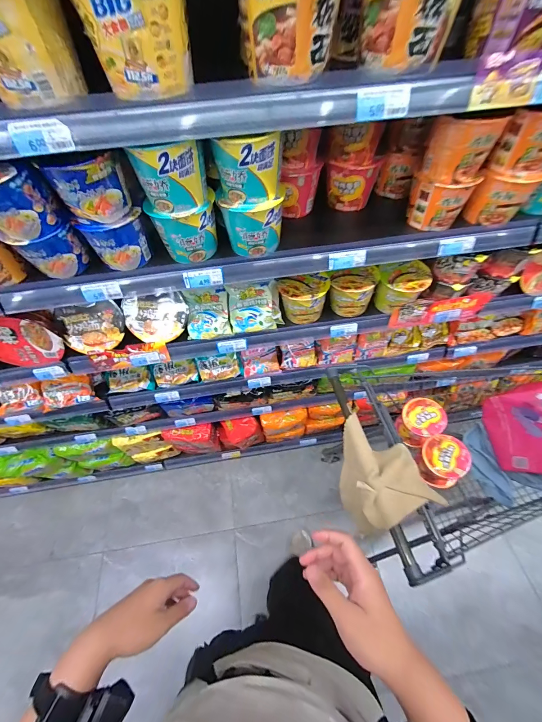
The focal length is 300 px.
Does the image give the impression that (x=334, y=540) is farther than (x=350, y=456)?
No

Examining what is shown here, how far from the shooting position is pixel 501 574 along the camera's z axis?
50.45 inches

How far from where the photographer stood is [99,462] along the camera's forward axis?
1351mm

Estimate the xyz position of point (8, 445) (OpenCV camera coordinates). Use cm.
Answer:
(-103.9, 33.6, 118.3)

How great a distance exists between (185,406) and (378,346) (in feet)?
2.414

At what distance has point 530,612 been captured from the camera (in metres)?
1.215

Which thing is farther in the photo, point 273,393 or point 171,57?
point 273,393

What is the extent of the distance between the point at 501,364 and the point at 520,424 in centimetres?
37.6

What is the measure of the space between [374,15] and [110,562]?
1.876 meters

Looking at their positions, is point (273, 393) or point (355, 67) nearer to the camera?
point (355, 67)

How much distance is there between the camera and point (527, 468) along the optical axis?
0.970m

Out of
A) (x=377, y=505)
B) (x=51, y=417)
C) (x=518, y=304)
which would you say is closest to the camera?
(x=377, y=505)

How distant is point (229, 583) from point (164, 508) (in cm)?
44.3

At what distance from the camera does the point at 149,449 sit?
4.360ft

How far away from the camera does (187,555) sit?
136.4 centimetres

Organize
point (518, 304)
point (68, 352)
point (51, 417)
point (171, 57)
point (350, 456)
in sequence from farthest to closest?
point (51, 417) > point (518, 304) > point (68, 352) > point (350, 456) > point (171, 57)

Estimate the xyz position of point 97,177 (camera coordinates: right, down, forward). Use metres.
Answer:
(-0.286, -0.301, 0.491)

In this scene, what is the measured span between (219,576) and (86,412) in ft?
3.008

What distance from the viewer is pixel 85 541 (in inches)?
54.62

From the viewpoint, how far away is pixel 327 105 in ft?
1.489

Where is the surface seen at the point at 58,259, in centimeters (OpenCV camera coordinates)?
(-42.1, -20.2, 59.4)

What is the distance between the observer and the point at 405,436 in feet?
3.631

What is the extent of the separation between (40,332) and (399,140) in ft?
3.184
